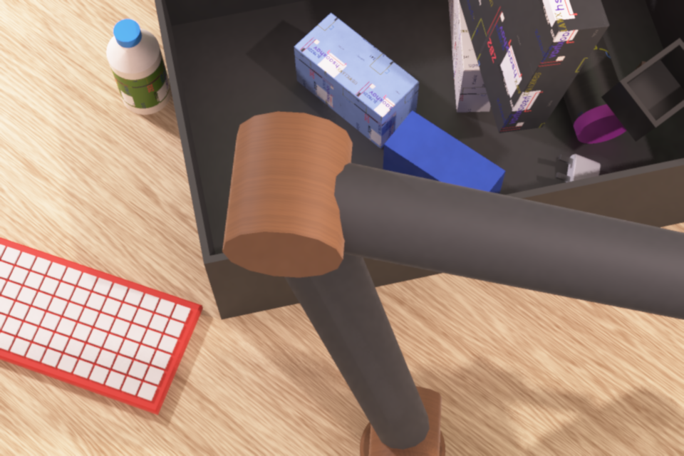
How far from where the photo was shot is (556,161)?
4.660 feet

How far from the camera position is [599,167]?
1.399 m

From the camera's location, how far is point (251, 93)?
4.792 feet

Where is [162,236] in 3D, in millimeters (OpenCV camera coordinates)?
(-208, 10, 1390)

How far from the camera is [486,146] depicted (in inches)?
56.26

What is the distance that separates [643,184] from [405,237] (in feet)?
2.085

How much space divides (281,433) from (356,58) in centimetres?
43.5

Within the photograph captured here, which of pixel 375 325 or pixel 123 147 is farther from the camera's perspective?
pixel 123 147

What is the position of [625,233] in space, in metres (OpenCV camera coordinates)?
(0.168, 0.003, 0.714)

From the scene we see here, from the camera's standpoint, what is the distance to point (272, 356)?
133.2cm

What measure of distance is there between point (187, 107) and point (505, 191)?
39.4 centimetres

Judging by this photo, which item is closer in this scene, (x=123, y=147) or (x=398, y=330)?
(x=398, y=330)

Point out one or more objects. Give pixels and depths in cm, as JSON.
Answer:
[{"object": "bottle", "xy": [138, 68], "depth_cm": 136.3}, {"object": "tray", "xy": [650, 92], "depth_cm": 134.1}]

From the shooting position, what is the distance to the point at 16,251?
1367 millimetres

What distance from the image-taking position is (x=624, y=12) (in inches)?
59.09

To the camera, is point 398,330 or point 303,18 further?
point 303,18

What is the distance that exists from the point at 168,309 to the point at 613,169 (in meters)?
0.542

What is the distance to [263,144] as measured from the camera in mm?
676
